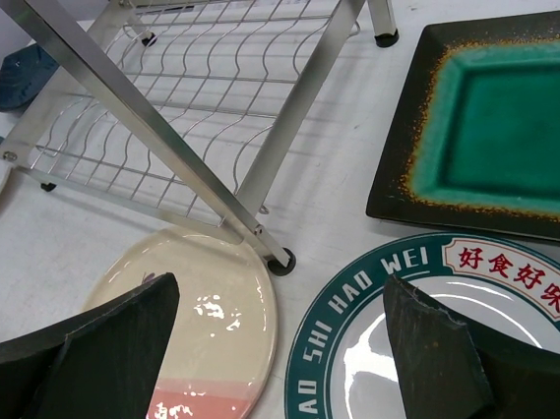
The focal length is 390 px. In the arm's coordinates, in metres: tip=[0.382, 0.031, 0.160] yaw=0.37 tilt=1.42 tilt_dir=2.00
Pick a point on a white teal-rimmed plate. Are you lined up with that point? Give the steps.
White teal-rimmed plate: at (345, 417)
Where the gripper would land if it went straight down: (359, 360)
Offset right in the picture ≈ -0.011 m
Offset up in the picture ≈ -0.036 m
Picture right, in the arm's axes = (cos(yaw), sin(yaw)) = (cos(0.37), sin(0.37)) = (0.932, 0.362)
Picture up, in the arm's axes = (-sin(yaw), cos(yaw)) = (-0.362, 0.932)
Move = offset right · picture right + offset up · picture up = -0.011 · (0.932, 0.362) + (-0.036) · (-0.362, 0.932) = (0.003, -0.038) m
New position = tip + move = (0.382, 0.031) + (0.003, -0.038) = (0.385, -0.007) m
Distance to move = √(0.003² + (-0.038)²) = 0.038 m
Lined up (within 0.02 m)? 0.038 ≥ 0.02, so no
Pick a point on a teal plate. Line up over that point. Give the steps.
Teal plate: at (498, 143)
Where the gripper would land if it went straight down: (359, 360)
Offset right in the picture ≈ 0.120 m
Offset up in the picture ≈ 0.147 m
Picture right, in the arm's axes = (cos(yaw), sin(yaw)) = (cos(0.37), sin(0.37)) = (0.932, 0.362)
Picture up, in the arm's axes = (-sin(yaw), cos(yaw)) = (-0.362, 0.932)
Move = offset right · picture right + offset up · picture up = 0.120 · (0.932, 0.362) + 0.147 · (-0.362, 0.932) = (0.059, 0.180) m
New position = tip + move = (0.382, 0.031) + (0.059, 0.180) = (0.441, 0.211) m
Distance to move = √(0.059² + 0.180²) = 0.189 m
Lined up already (within 0.02 m)? 0.189 ≥ 0.02, so no
